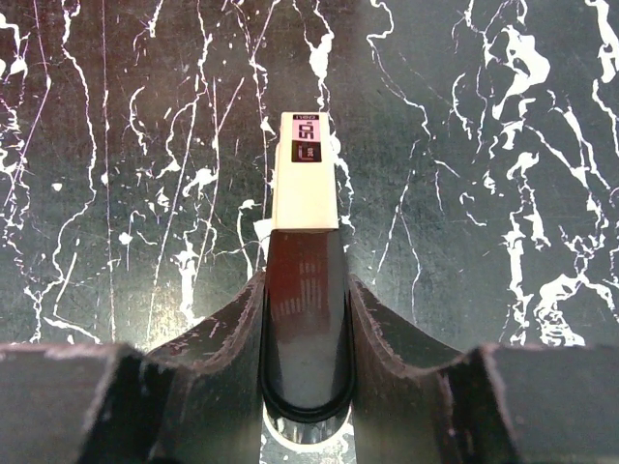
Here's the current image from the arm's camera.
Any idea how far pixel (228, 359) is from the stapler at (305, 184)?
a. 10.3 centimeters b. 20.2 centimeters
a
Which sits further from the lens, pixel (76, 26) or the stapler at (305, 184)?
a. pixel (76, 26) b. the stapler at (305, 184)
a
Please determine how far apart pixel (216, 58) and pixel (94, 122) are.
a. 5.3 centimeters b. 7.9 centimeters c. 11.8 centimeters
b
